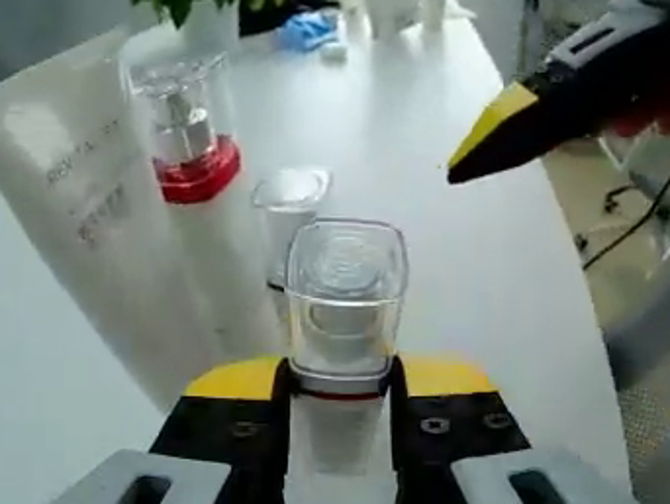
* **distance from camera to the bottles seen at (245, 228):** 7 in
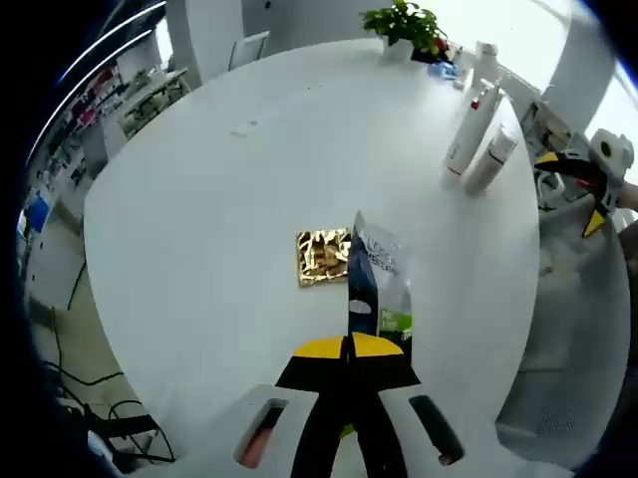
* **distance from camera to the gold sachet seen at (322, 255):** 9 in
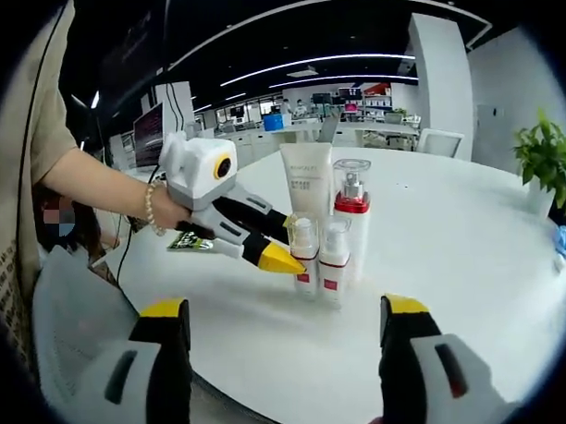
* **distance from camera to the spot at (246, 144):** 111 in
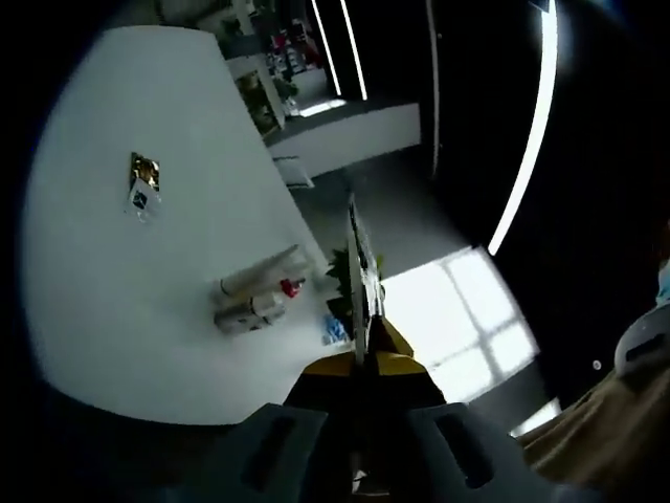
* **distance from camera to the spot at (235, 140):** 23 in
